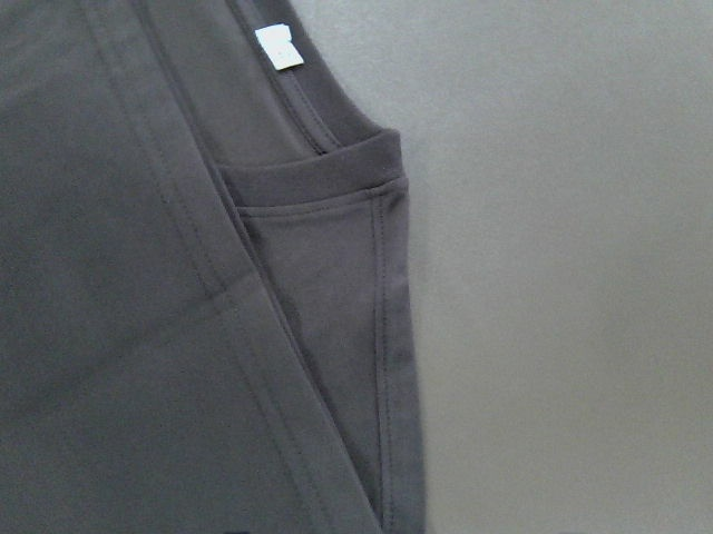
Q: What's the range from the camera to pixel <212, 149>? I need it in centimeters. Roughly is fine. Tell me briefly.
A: Maybe 20cm.
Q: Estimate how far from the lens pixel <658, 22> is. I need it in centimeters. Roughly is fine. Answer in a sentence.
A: The depth is 22cm.
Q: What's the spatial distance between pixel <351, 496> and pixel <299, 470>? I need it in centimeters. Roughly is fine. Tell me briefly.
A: Best guess: 2cm.
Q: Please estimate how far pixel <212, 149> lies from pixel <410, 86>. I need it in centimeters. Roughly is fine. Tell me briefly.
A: Estimated: 8cm.
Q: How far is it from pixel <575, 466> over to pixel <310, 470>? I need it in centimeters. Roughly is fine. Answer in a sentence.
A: The distance is about 10cm.
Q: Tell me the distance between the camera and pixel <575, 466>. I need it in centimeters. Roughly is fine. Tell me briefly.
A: Looks like 19cm.
